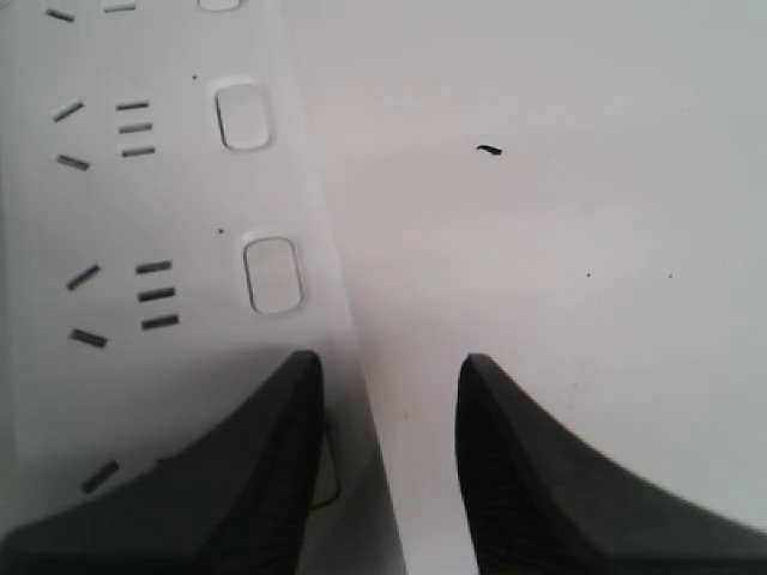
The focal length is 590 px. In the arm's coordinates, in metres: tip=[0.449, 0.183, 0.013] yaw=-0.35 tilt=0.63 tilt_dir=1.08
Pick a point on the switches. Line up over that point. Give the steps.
Switches: at (272, 276)
Going straight down, the gripper lands at: (384, 427)
Error right in the image ~ -0.026 m
Error up in the image ~ 0.033 m
Image right, in the arm's axes = (cos(yaw), sin(yaw)) = (cos(-0.35), sin(-0.35)) = (0.939, -0.343)
Image up, in the arm's axes = (-sin(yaw), cos(yaw)) = (0.343, 0.939)
Move = error right * image right + error up * image up = -0.026 * (0.939, -0.343) + 0.033 * (0.343, 0.939) = (-0.013, 0.040) m
New position = tip + move = (0.449, 0.183) + (-0.013, 0.040) = (0.436, 0.223) m
Length of the move = sqrt((-0.013)**2 + 0.040**2) = 0.042 m
Lined up already (within 0.02 m)? 0.042 >= 0.02, so no
